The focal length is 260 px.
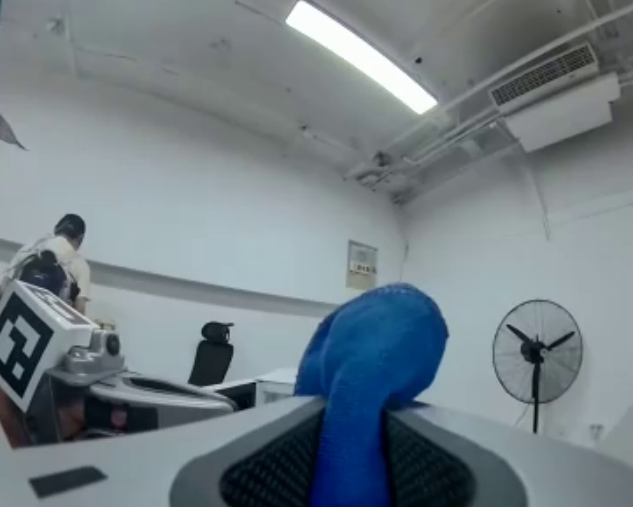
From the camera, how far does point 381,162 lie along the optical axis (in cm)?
257.1

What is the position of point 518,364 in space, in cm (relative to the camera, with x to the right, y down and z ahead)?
(146.0, 80.7, 151.3)

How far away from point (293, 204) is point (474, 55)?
2.218 m

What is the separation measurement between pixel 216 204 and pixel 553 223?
3.040 m

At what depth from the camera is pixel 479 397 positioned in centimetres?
199.1

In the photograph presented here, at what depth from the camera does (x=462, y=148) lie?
2.712 m

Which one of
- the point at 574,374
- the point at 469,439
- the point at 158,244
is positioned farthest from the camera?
the point at 158,244

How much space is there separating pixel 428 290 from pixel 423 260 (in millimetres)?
394

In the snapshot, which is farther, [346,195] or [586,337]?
[346,195]

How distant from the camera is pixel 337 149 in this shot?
2894 mm

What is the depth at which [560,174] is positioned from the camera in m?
1.797

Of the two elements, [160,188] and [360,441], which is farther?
[160,188]

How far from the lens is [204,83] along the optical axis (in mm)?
2049

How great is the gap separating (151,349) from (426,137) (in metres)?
3.325

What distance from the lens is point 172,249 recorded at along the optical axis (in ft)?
6.919

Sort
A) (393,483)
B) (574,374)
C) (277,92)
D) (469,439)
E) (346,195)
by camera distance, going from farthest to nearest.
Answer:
(346,195) > (277,92) > (574,374) > (393,483) > (469,439)

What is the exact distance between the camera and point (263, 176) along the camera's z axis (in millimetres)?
2664

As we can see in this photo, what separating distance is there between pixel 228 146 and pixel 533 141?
9.535 feet

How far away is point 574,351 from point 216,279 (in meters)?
2.928

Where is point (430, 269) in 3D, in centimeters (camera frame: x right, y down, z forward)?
(134.2, 18.1, 294.0)

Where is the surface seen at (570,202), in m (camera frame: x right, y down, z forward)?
(2.186, -0.483, 1.686)

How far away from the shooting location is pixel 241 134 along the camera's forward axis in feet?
8.613

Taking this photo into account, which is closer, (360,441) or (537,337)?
(360,441)
